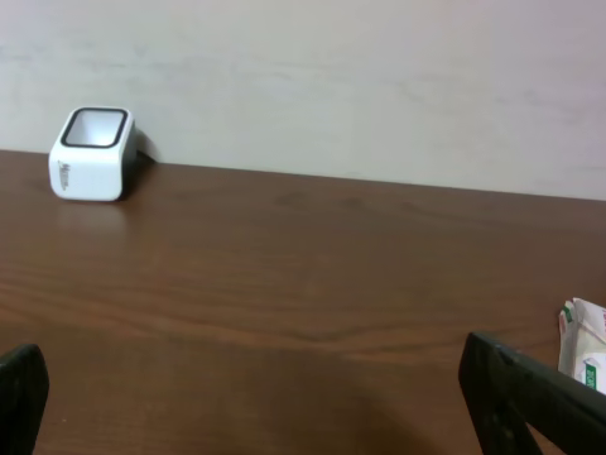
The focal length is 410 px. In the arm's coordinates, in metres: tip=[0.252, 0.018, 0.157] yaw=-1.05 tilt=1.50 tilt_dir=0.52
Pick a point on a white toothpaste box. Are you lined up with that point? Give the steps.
White toothpaste box: pixel (605, 351)
Spot straight below the gripper: below the image
Error right in the image ≈ 0.277 m
Error up in the image ≈ 0.161 m
Image right, in the arm's axes = (cos(yaw), sin(yaw)) = (cos(-1.05), sin(-1.05)) = (0.498, -0.867)
Image up, in the arm's axes = (-sin(yaw), cos(yaw)) = (0.867, 0.498)
Move = error right × image right + error up × image up = 0.277 × (0.498, -0.867) + 0.161 × (0.867, 0.498) = (0.278, -0.160) m
Goal = tip + move = (0.252, 0.018) + (0.278, -0.160) = (0.530, -0.142) m
Distance to move = √(0.278² + (-0.160)²) = 0.321 m
Lined up (within 0.02 m)? 0.321 ≥ 0.02, so no
